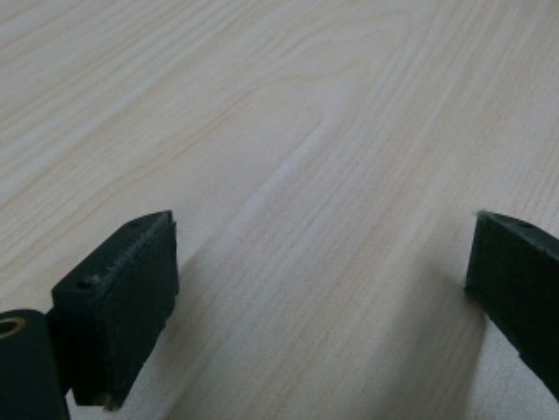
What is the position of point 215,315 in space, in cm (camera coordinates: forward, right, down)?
(10.0, -1.7, 2.8)

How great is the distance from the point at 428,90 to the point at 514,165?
0.04 metres

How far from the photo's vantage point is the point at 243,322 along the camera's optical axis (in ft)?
0.33

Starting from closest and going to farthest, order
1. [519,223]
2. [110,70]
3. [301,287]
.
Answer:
[519,223] < [301,287] < [110,70]

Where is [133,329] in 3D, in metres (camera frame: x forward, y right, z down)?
(0.070, -0.027, 0.022)

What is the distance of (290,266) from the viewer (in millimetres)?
106

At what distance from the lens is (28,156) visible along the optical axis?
4.99 inches

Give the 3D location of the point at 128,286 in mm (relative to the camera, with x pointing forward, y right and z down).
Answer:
(68, -27, 14)

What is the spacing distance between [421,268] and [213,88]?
3.73 inches

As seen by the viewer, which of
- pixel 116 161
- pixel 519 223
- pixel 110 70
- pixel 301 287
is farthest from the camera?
pixel 110 70

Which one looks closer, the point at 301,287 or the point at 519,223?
the point at 519,223

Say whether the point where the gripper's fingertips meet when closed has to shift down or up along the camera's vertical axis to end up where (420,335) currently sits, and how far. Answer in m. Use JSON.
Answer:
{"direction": "down", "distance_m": 0.025}

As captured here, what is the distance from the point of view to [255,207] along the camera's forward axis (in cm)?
11.5

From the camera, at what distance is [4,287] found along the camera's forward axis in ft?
0.35

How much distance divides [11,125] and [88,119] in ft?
0.09

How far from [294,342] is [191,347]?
26mm

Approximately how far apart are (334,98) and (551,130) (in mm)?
75

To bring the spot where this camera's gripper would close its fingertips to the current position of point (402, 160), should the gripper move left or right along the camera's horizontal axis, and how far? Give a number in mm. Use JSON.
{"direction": "right", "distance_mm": 27}

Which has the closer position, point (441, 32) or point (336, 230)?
point (336, 230)

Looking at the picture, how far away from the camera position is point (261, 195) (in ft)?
0.39

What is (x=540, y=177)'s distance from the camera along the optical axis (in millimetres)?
118

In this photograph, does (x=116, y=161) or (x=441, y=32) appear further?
(x=441, y=32)

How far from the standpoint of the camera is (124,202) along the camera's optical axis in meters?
0.12

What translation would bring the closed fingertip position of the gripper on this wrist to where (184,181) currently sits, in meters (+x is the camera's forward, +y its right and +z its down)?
(0.007, -0.043, -0.017)

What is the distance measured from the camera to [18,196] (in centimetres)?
11.9

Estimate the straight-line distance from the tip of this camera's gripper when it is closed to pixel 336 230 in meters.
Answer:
0.005

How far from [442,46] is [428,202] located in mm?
73
